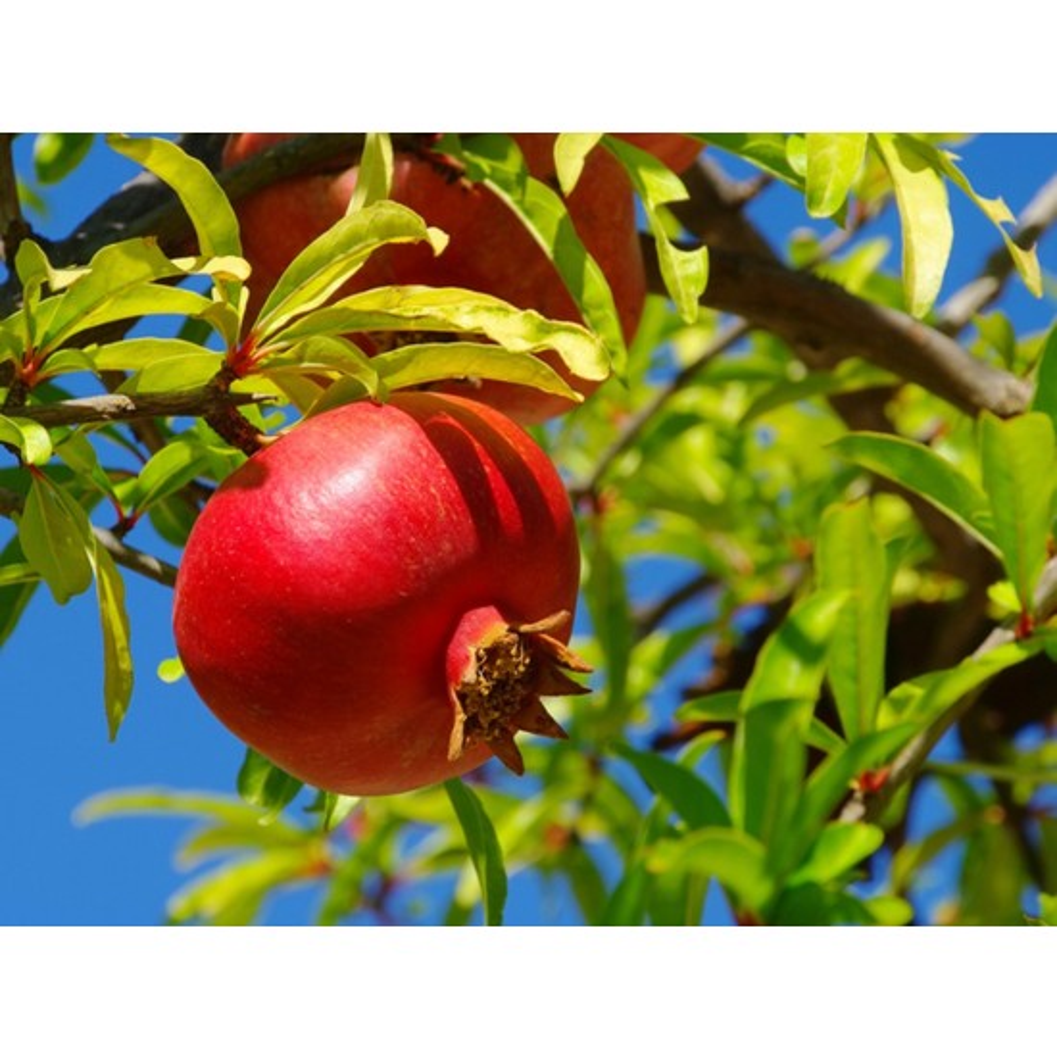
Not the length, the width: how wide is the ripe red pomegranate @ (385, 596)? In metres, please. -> 0.088 metres
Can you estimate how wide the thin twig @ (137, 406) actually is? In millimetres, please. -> 5 millimetres
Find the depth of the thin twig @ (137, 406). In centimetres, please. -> 58.7 centimetres
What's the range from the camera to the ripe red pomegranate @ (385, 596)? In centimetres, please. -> 56.8 centimetres
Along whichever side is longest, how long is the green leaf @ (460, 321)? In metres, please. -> 0.069 metres
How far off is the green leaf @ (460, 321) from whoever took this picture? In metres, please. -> 0.594 metres
